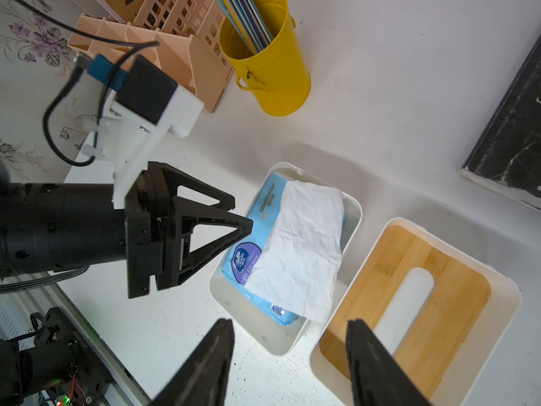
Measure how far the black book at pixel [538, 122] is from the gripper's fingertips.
33.4 centimetres.
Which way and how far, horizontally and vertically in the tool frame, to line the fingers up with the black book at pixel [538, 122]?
Right 26.9 centimetres and up 5.0 centimetres.
